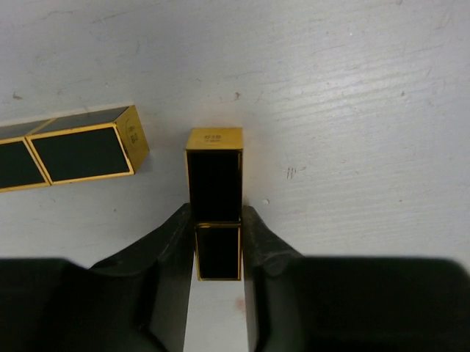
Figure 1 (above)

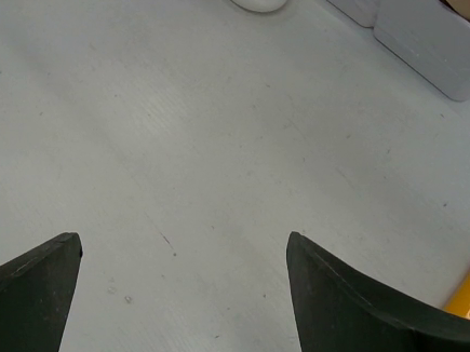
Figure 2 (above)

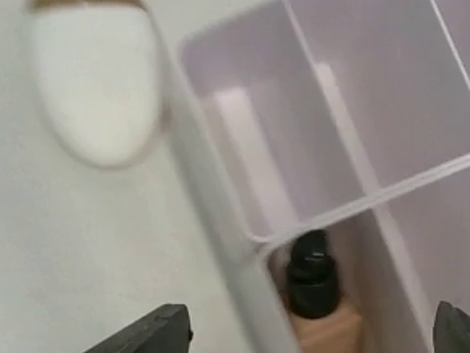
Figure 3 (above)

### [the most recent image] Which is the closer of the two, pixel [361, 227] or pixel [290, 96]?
pixel [361, 227]

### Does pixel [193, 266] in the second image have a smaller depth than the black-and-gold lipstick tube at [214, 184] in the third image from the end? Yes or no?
No.

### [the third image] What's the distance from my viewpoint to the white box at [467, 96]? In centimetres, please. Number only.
26.6

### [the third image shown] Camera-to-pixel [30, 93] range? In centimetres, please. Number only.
35.2

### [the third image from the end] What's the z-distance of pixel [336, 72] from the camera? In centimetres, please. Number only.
11.5

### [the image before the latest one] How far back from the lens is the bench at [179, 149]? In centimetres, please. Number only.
34.4

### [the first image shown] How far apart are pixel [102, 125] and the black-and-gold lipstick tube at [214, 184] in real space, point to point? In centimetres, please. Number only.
4.8

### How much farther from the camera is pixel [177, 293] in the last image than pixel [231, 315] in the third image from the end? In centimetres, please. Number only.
13.6

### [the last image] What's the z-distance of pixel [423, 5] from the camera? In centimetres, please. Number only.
27.5

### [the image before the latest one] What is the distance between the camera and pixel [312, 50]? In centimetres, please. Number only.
36.0

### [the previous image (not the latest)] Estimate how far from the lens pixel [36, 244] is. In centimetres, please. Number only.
33.0

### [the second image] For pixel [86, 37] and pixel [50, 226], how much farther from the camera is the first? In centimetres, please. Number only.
6.4

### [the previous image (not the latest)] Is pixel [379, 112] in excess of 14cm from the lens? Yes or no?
Yes.

